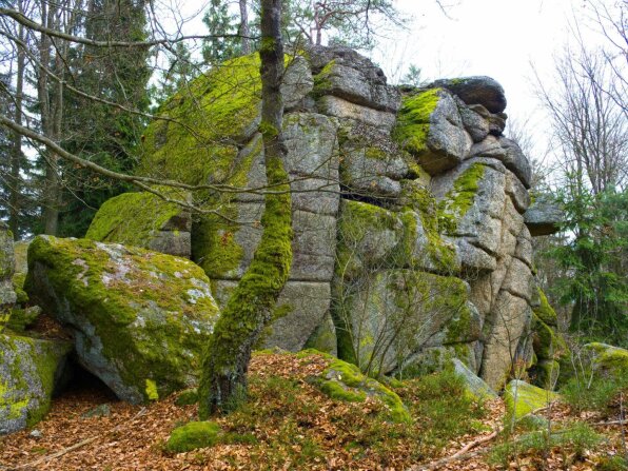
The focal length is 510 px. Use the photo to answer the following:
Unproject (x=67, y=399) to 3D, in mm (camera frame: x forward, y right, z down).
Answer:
(8500, -4076, 2723)

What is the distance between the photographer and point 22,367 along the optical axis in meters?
7.46

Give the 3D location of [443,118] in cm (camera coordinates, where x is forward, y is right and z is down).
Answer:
(1695, 426, -386)

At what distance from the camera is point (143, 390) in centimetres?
766

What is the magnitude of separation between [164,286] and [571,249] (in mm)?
14046

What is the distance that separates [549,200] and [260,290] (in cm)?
1652

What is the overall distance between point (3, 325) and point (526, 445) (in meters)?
7.53

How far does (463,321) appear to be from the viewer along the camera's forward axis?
14586 mm

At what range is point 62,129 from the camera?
1320 centimetres

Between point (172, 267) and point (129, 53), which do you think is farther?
point (172, 267)

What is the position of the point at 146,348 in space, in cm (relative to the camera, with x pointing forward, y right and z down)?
(774, -252, 170)

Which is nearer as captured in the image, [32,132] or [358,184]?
[32,132]

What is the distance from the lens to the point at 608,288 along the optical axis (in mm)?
16625

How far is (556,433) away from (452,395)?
3152 mm

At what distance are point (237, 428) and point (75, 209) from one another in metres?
14.7

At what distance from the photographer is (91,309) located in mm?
7902

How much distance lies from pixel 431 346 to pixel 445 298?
9.73 feet

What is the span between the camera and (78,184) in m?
6.81

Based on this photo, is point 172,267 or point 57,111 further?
point 57,111

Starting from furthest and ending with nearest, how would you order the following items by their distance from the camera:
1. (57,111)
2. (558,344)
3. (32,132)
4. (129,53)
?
(558,344)
(57,111)
(129,53)
(32,132)

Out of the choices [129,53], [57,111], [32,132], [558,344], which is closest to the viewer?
[32,132]

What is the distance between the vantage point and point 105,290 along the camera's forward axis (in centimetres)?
809

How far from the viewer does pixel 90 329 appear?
316 inches
